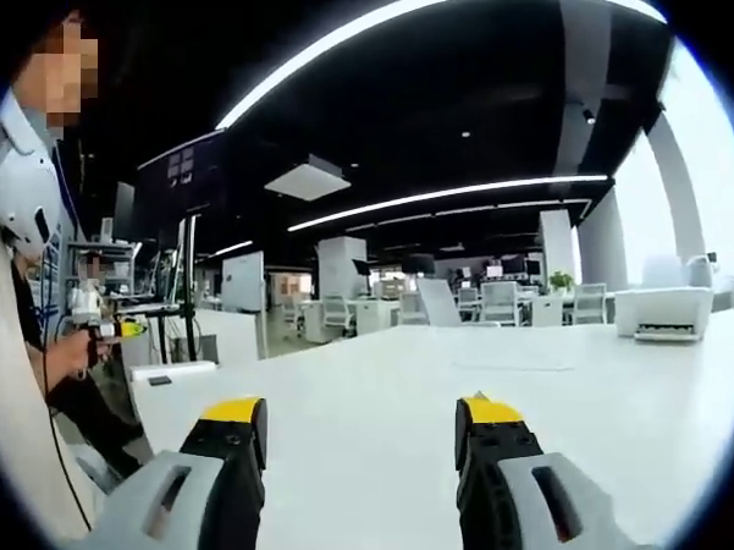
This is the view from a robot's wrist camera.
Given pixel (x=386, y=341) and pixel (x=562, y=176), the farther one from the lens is pixel (x=562, y=176).
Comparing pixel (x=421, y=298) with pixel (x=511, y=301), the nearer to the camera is pixel (x=421, y=298).
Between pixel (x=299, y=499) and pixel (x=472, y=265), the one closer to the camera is pixel (x=299, y=499).
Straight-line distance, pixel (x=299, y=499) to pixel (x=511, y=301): 3.14 m.
